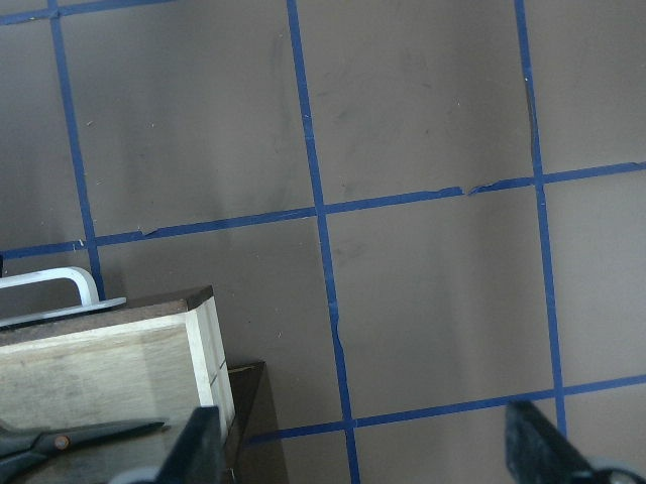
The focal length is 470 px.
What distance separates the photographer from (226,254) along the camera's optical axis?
1.641ft

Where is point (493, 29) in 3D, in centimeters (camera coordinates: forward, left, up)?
(49.1, -17.7, 22.5)

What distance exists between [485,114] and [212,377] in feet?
1.240

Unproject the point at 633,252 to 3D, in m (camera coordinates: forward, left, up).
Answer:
(0.515, -0.341, -0.010)

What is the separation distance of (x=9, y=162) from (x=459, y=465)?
586mm

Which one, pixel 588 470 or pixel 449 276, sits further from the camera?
pixel 449 276

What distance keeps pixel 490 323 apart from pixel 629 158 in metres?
0.234

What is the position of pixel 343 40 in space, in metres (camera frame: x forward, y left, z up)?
(0.487, -0.020, 0.211)

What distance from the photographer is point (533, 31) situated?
1.616 ft

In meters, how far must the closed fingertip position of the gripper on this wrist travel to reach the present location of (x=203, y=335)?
0.251

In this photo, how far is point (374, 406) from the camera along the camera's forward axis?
51.9cm

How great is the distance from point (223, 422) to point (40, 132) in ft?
1.160

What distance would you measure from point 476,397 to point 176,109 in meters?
0.451

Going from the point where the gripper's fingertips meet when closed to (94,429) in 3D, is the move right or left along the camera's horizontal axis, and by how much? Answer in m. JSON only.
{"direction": "left", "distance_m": 0.199}

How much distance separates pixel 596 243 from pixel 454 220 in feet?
0.523

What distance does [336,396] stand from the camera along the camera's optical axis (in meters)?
0.516

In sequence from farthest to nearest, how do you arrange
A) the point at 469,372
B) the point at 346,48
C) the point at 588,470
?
the point at 469,372
the point at 346,48
the point at 588,470

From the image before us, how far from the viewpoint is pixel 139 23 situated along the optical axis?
0.478m

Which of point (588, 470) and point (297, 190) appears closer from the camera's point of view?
point (588, 470)

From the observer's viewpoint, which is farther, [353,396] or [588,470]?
[353,396]

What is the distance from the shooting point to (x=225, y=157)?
19.37 inches

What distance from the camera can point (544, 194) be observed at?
1.663ft

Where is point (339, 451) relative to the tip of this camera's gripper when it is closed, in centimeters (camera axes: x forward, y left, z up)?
(36.1, -0.5, -17.4)

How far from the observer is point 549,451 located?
11.7cm

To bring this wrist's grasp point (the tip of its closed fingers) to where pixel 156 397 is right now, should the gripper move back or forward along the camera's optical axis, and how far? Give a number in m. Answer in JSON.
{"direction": "forward", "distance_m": 0.224}

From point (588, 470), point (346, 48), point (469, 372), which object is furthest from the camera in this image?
point (469, 372)

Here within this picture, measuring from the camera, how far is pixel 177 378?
385 millimetres
